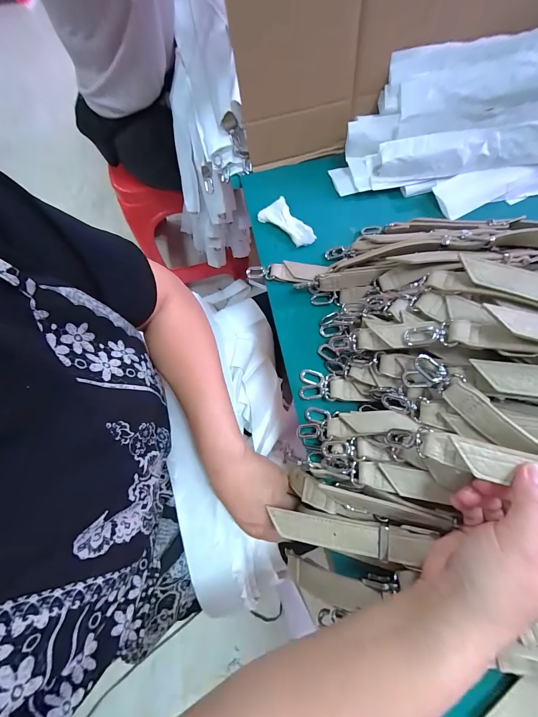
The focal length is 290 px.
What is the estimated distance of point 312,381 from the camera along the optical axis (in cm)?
35.2

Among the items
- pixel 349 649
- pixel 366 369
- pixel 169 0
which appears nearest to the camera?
pixel 349 649

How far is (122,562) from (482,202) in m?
0.590

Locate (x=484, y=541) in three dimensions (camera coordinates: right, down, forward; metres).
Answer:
(0.135, 0.112, 0.191)

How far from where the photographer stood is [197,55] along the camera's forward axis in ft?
1.839

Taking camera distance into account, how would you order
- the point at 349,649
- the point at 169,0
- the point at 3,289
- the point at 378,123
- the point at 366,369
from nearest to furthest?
the point at 3,289 → the point at 349,649 → the point at 366,369 → the point at 378,123 → the point at 169,0

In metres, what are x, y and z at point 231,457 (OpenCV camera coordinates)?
(-0.041, 0.107, 0.340)

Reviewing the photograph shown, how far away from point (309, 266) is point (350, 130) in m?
0.222

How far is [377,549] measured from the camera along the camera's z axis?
27.3 centimetres

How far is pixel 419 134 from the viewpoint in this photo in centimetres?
38.8

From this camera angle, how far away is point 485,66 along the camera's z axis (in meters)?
0.345

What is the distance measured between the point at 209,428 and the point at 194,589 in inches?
8.17

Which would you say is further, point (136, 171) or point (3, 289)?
point (136, 171)

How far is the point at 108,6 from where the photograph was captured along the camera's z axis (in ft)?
1.517

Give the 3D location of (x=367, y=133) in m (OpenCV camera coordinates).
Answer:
(0.145, -0.335, 0.404)

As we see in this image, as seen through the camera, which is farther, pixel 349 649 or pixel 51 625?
pixel 349 649

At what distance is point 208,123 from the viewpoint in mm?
503

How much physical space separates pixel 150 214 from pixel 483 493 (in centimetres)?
103.0

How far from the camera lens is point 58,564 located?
180mm

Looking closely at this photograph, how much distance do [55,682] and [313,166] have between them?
61.1cm

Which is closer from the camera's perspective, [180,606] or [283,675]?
[283,675]

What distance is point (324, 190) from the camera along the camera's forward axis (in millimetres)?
449

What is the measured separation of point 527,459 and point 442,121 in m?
0.440
